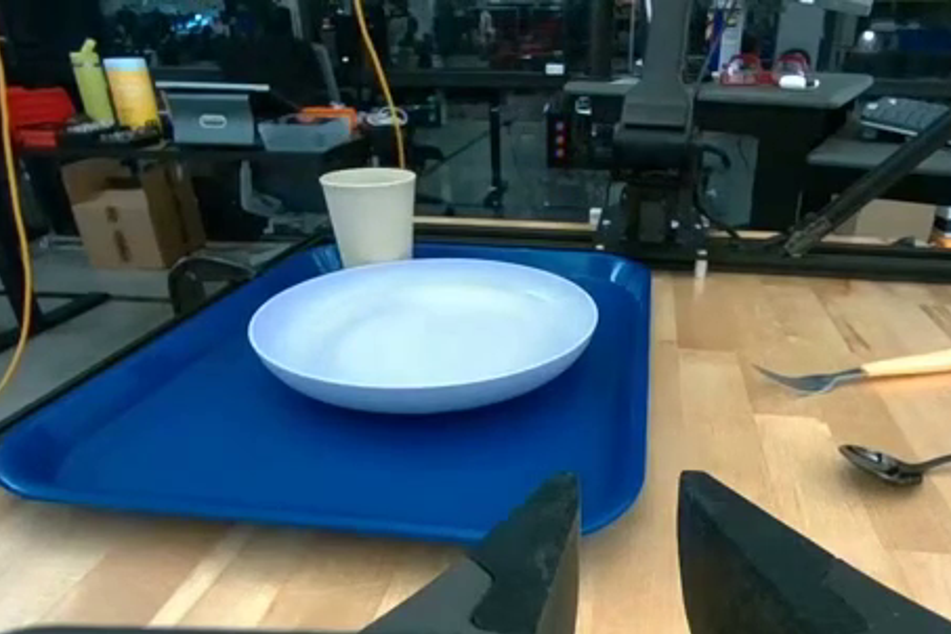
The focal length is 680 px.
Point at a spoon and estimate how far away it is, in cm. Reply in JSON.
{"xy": [901, 473], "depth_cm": 38.2}
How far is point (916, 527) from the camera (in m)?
0.354
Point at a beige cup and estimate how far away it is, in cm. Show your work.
Pixel: (370, 192)
Edge pixels: (333, 219), (412, 210)
Size in pixels = sqrt((412 - 333)**2 + (219 - 210)**2) = 80 px
Actual size ~ 7.0 cm
Depth = focal length * actual size / size in pixels = 680 * 7.0 / 80 = 59.5 cm
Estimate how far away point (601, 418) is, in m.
0.444
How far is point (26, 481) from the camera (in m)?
0.342
